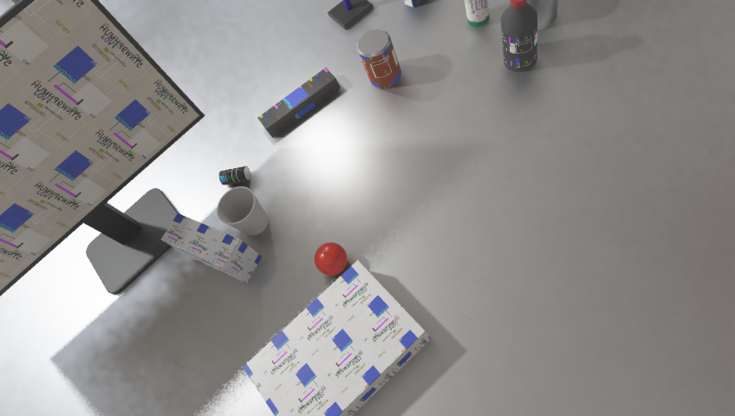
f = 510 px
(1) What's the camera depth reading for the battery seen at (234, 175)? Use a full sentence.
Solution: The battery seen at (234, 175) is at a depth of 112.4 cm.
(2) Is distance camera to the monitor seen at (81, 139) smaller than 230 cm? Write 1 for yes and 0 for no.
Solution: 1
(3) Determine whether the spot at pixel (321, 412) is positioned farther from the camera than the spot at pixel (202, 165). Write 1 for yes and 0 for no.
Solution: 0
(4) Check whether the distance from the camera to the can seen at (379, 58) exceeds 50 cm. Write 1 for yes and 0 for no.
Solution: 1
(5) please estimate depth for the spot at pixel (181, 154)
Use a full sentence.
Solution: The spot at pixel (181, 154) has a depth from the camera of 124.0 cm.
